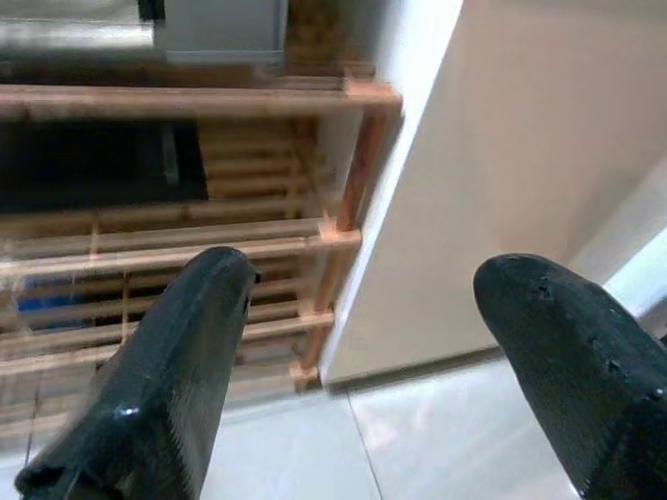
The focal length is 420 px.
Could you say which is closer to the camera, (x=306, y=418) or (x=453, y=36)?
(x=453, y=36)

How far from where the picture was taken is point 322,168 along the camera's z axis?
1.761 feet

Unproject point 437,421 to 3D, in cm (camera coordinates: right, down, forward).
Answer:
(20.1, 34.3, 82.0)

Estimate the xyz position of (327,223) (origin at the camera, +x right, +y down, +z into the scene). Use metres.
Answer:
(-0.008, -0.027, 0.525)

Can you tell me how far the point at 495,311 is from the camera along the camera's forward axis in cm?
9.4

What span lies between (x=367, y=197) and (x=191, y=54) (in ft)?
0.76

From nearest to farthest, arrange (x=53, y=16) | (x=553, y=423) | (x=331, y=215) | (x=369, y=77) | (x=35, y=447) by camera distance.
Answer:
(x=553, y=423) < (x=53, y=16) < (x=369, y=77) < (x=331, y=215) < (x=35, y=447)

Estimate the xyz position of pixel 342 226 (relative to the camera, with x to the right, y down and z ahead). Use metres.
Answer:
(0.010, -0.022, 0.507)

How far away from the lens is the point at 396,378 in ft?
2.82

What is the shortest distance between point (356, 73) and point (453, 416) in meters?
0.70

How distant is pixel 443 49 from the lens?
1.020ft

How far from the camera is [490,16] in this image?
296mm

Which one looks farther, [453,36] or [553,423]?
[453,36]

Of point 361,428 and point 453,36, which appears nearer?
point 453,36

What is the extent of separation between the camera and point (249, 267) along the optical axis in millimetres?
101

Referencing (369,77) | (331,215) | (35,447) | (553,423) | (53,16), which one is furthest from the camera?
(35,447)

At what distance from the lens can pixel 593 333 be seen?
0.07 meters

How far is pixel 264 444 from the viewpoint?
75.1 cm

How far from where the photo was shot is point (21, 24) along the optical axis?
0.27 m

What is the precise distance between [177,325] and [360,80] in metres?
0.35

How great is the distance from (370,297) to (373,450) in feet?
1.20

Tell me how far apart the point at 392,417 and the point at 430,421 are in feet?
0.25

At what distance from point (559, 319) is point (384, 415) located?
809 mm
